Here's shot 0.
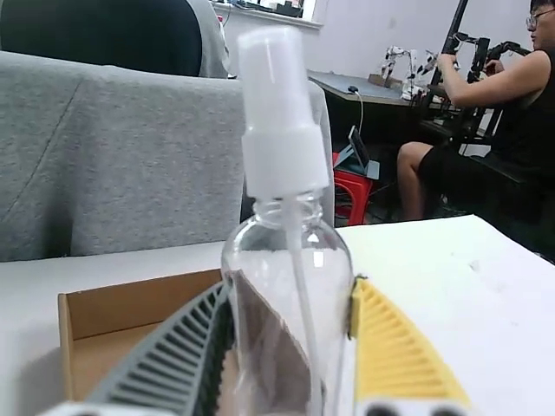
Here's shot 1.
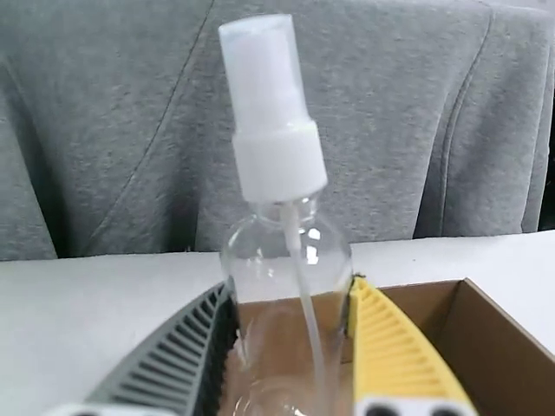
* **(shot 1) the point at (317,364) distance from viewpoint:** 4.7 inches
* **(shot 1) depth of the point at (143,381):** 3.4 inches
